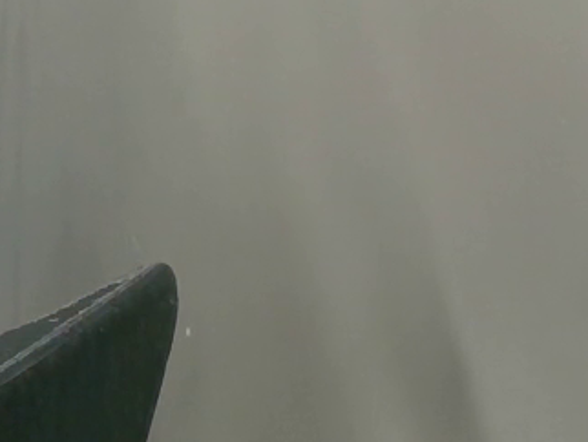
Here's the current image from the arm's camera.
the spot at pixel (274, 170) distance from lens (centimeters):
31.5
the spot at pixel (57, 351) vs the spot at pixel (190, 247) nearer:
spot at pixel (57, 351)
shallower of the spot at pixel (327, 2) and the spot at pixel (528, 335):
spot at pixel (528, 335)
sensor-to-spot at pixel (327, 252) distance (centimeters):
29.7
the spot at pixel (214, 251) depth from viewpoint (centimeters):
30.7
